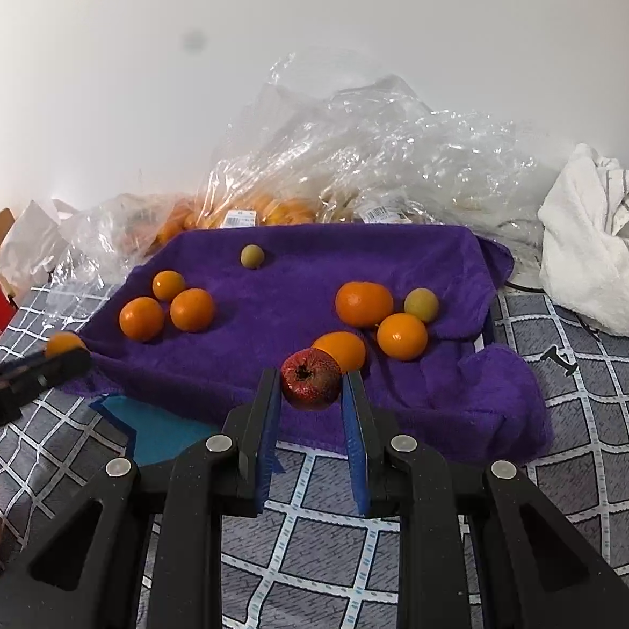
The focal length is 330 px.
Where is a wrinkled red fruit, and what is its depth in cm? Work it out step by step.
Pixel: (311, 378)
Edges: (309, 347), (314, 408)
Size in pixels = sqrt((314 - 309)^2 + (408 - 347)^2) = 61 px
Real size ≈ 2.2 cm
Depth = focal length * real size / size in pixels = 330 * 2.2 / 61 = 11.9 cm
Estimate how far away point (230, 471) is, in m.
0.072
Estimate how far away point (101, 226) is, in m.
0.404
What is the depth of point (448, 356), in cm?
20.3
